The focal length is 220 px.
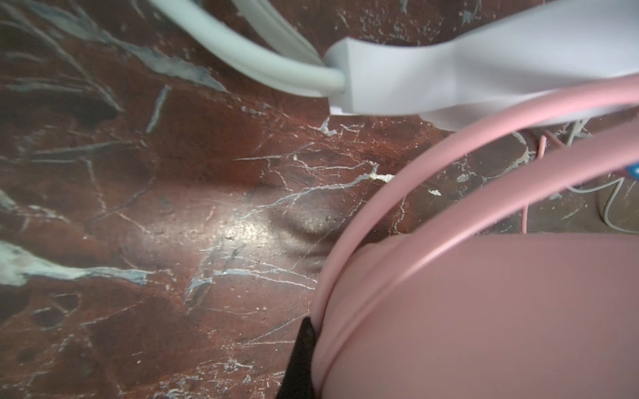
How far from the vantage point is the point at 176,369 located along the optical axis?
15.7 cm

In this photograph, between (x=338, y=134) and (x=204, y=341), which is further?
(x=204, y=341)

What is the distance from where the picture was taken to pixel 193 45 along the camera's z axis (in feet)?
0.312

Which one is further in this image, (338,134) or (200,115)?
(338,134)

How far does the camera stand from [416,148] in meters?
0.156

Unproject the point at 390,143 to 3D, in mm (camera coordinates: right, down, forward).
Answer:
(47, -34, 148)

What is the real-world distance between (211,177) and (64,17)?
72 mm

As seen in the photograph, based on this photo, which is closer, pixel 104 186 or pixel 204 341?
pixel 104 186

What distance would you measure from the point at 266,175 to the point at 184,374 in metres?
0.151

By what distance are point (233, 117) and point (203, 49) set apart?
0.091 ft

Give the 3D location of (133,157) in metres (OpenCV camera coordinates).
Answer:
(-0.085, -0.018, 0.103)

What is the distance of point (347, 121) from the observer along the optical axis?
13.2 centimetres

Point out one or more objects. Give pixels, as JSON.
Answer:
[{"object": "pink headband", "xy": [449, 311]}]

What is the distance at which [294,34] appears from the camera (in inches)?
4.16

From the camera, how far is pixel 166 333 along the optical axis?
14.3 centimetres

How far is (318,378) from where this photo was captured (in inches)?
2.52

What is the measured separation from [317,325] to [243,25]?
0.121 meters

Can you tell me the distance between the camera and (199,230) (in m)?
0.126
